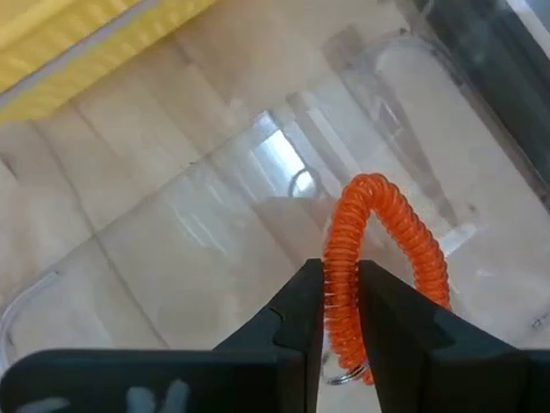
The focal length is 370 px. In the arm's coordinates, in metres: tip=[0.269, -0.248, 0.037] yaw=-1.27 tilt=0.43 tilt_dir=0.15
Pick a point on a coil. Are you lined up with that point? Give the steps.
Coil: at (340, 258)
Going straight down, the gripper lands at: (342, 271)
Error right in the picture ≈ 0.000 m
Error up in the picture ≈ 0.003 m
Picture right, in the arm's axes = (cos(yaw), sin(yaw)) = (cos(-1.27), sin(-1.27)) = (0.296, -0.955)
Picture up, in the arm's axes = (-sin(yaw), cos(yaw)) = (0.955, 0.296)
Move = error right · picture right + error up · picture up = 0.000 · (0.296, -0.955) + 0.003 · (0.955, 0.296) = (0.003, 0.001) m
Goal = tip + move = (0.269, -0.248) + (0.003, 0.001) = (0.272, -0.247) m
Distance to move = √(0.003² + 0.001²) = 0.003 m
Lined up (within 0.02 m)? 0.003 < 0.02, so yes
